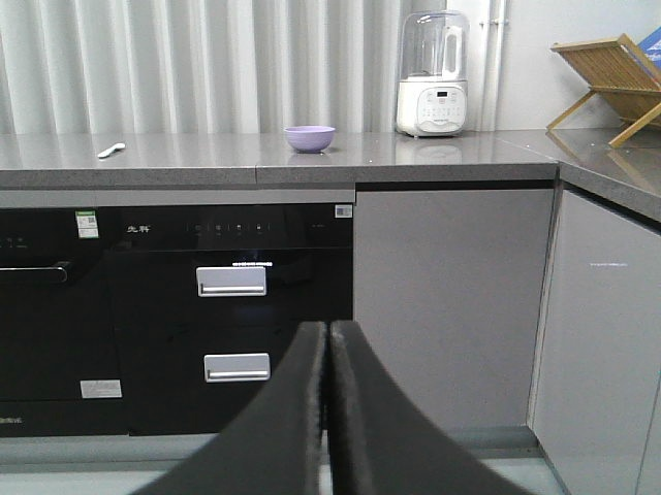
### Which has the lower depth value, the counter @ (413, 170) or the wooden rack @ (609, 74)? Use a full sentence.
Checking the counter @ (413, 170) against the wooden rack @ (609, 74), the one with less depth is the counter.

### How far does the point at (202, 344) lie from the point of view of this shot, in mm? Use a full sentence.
In camera coordinates, the point at (202, 344) has a depth of 1280 mm.

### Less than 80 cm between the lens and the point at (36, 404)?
nope

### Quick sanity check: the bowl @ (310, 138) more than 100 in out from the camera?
nope

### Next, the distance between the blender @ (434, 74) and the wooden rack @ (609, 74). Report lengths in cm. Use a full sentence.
Measured in 3D, the distance from the blender @ (434, 74) to the wooden rack @ (609, 74) is 48.1 cm.

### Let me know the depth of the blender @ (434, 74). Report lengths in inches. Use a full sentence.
The z-distance from the camera to the blender @ (434, 74) is 61.5 in.

